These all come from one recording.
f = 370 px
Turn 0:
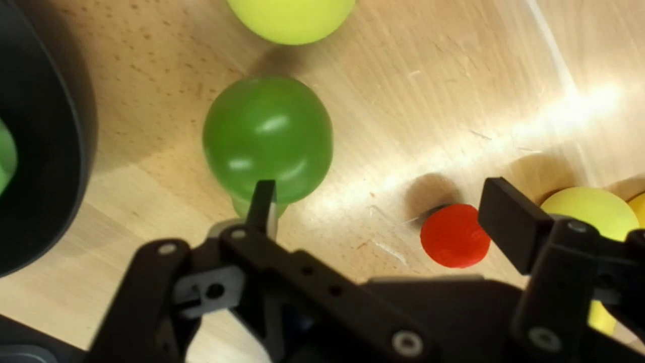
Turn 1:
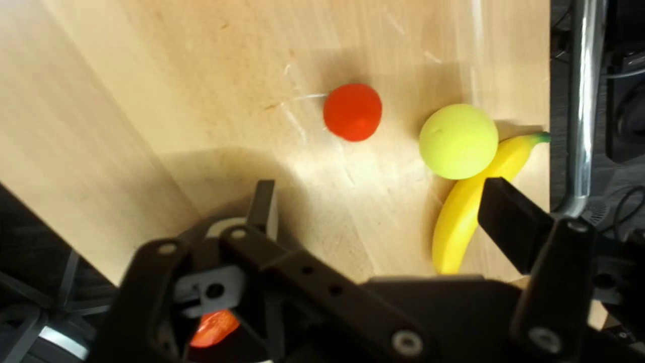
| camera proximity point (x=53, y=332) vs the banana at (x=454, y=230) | the banana at (x=454, y=230) |
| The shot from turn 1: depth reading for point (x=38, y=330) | 1067 millimetres |
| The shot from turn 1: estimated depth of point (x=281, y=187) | 344 millimetres |
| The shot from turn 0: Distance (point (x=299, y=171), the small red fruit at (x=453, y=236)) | 124 millimetres |
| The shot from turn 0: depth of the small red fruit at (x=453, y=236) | 239 millimetres |
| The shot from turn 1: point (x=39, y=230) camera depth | 1343 millimetres |
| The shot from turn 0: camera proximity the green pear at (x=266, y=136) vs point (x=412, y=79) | the green pear at (x=266, y=136) |
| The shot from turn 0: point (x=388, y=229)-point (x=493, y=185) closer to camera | point (x=493, y=185) |
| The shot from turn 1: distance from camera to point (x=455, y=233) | 362 millimetres |
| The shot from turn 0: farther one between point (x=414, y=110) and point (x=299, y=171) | point (x=414, y=110) |
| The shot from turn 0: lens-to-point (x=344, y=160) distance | 239 millimetres |
